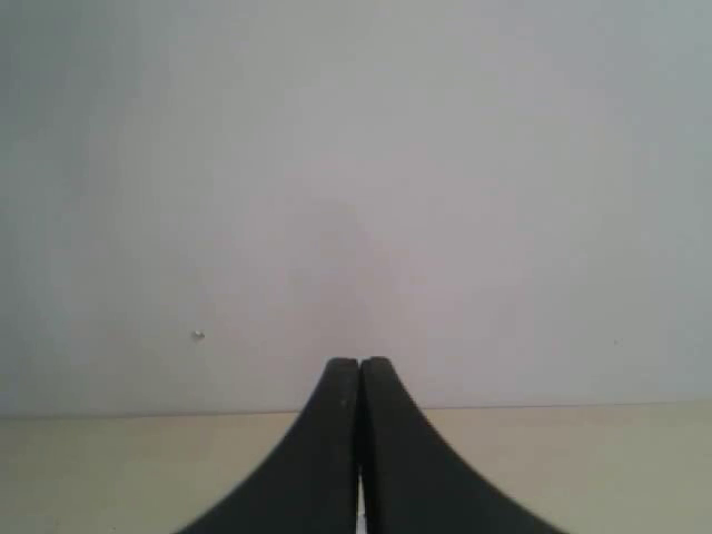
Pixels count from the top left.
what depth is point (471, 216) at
64.2 cm
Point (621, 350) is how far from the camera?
64.7 cm
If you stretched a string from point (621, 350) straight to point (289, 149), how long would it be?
46.1 cm
